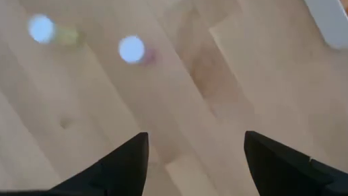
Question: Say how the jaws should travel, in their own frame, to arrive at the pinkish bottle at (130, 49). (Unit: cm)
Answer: left by 5.7 cm; up by 3.1 cm; forward by 12.8 cm

